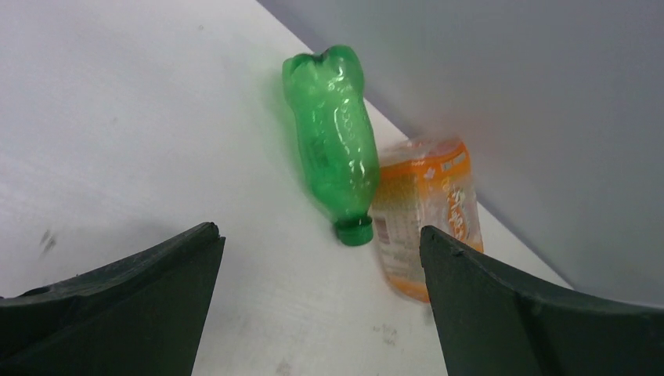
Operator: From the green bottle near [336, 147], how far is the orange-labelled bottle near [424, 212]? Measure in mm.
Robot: 93
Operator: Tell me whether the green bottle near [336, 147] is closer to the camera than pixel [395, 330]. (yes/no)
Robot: yes
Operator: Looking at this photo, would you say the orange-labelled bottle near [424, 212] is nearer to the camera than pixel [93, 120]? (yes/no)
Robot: no
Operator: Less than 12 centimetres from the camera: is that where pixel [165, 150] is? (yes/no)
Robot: no
